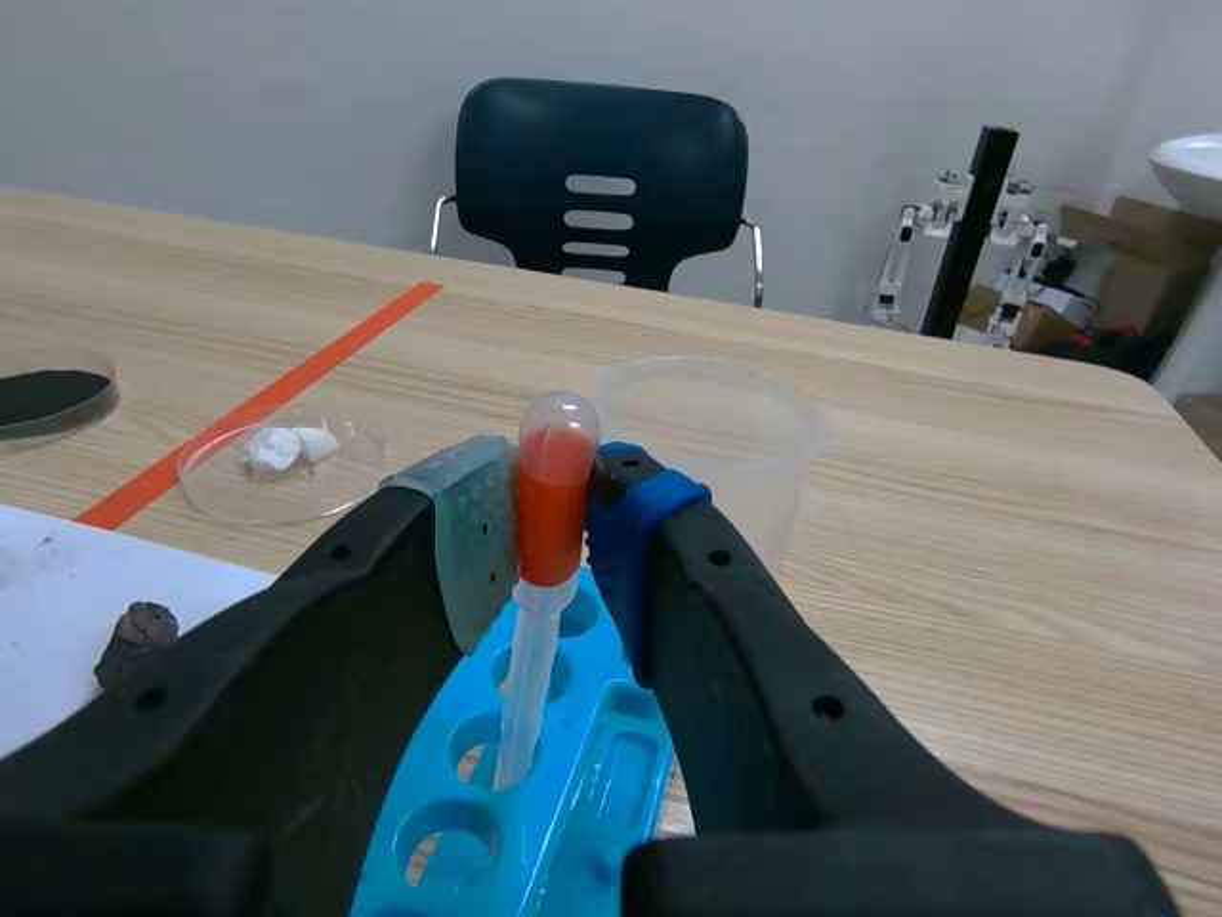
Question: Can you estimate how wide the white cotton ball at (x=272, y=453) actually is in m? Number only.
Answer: 0.023

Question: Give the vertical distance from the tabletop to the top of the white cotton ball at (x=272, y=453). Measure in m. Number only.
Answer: 0.015

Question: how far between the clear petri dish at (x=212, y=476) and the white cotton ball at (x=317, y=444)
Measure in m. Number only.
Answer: 0.048

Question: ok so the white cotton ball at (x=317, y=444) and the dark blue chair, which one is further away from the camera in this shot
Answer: dark blue chair

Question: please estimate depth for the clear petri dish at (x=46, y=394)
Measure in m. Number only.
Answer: 0.385

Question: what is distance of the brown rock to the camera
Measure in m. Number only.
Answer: 0.241

